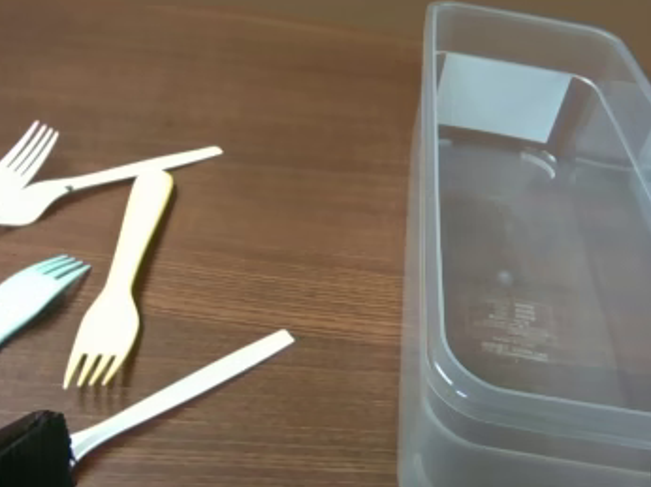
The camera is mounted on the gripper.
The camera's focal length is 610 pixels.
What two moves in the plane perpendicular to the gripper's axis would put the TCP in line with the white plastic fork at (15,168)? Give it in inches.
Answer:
Move the gripper 8.1 inches left and 2.2 inches down.
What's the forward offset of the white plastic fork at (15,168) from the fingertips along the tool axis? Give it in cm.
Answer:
About 26.5 centimetres.
